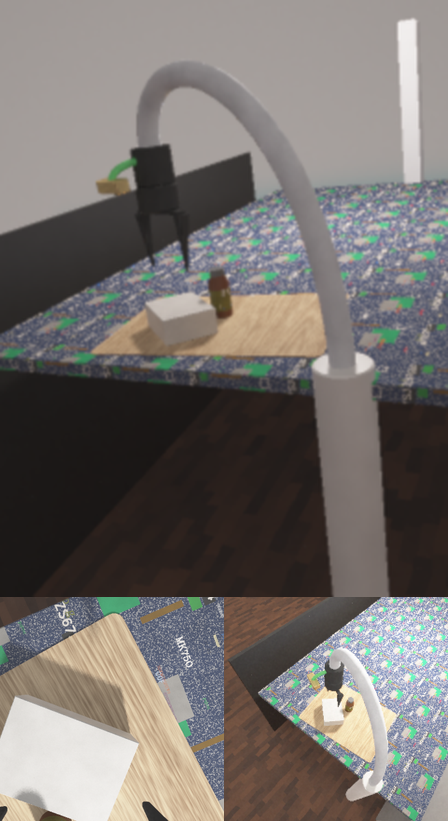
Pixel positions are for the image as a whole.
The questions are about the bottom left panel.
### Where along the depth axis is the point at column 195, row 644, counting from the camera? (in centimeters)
28 cm

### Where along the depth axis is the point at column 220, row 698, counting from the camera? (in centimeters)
29 cm

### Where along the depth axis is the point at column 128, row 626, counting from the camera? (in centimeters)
27 cm

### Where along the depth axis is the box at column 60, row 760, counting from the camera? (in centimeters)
23 cm

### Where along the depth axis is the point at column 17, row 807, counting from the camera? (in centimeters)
27 cm

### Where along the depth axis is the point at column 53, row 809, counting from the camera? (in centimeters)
23 cm

